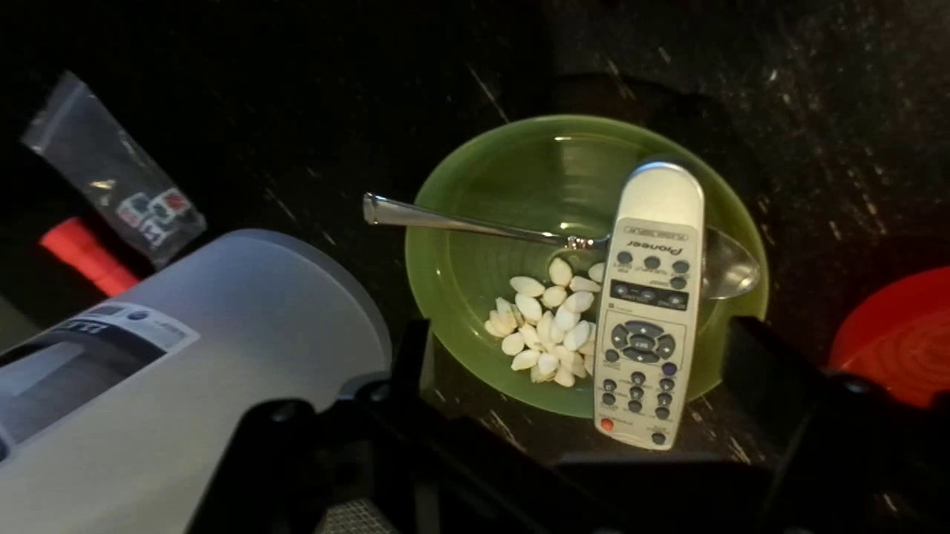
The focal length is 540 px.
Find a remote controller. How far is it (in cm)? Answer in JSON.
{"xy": [648, 311], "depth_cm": 22.3}
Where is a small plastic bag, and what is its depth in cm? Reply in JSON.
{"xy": [112, 170], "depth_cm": 36.5}
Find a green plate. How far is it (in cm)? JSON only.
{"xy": [482, 159], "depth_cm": 27.5}
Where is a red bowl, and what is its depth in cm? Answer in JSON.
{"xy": [905, 334], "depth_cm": 24.2}
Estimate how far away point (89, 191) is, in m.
0.38
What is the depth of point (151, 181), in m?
0.36
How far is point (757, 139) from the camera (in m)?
0.23
